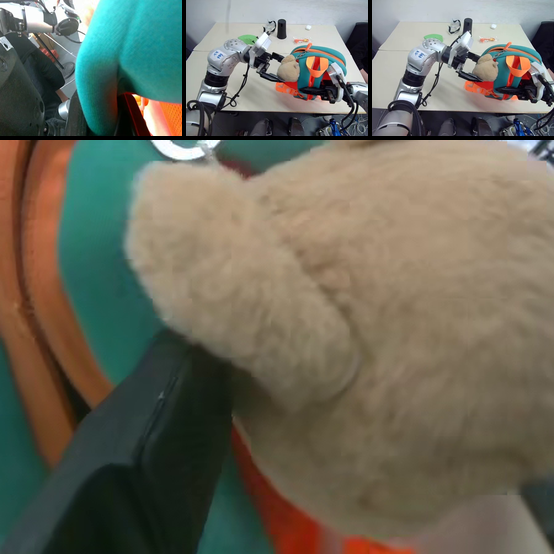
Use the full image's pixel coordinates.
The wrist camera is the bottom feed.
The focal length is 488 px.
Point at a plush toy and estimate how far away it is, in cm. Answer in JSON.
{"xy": [425, 340], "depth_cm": 6.8}
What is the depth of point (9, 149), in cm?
10.1
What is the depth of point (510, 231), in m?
0.072
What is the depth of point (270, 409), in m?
0.076
